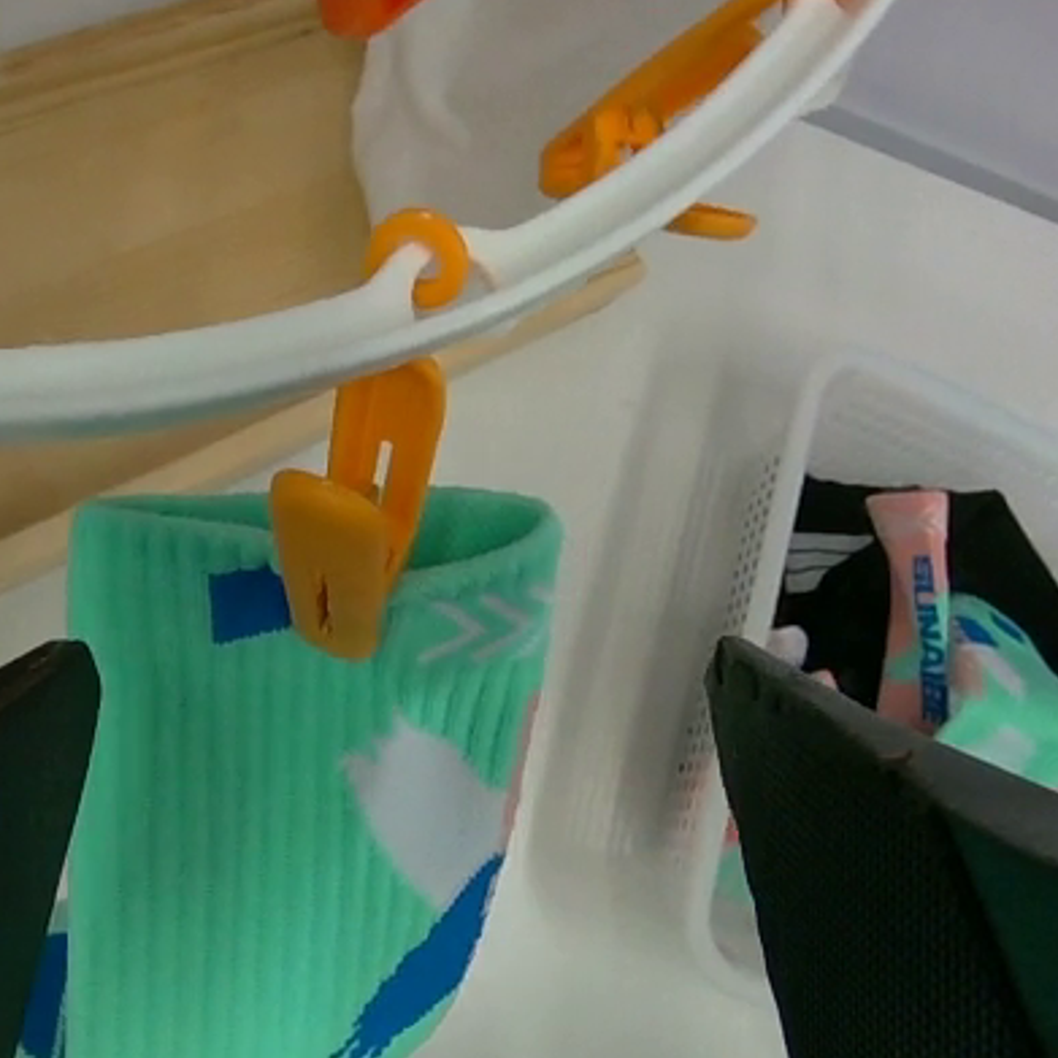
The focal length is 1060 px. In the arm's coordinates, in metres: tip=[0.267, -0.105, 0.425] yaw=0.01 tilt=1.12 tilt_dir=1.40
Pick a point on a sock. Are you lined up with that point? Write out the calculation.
Sock: pixel (307, 934)
Spot straight below the gripper: (131, 733)
Error right in the image ≈ 0.002 m
Error up in the image ≈ -0.044 m
Image right, in the arm's axes = (cos(yaw), sin(yaw)) = (cos(0.01), sin(0.01)) = (1.000, 0.010)
Image up, in the arm's axes = (-sin(yaw), cos(yaw)) = (-0.010, 1.000)
Move = error right × image right + error up × image up = 0.002 × (1.000, 0.010) + (-0.044) × (-0.010, 1.000) = (0.002, -0.044) m
Target = tip + move = (0.267, -0.105) + (0.002, -0.044) = (0.269, -0.149) m
Length of the move = √(0.002² + (-0.044)²) = 0.044 m
Lined up (within 0.02 m)? 0.044 ≥ 0.02, so no
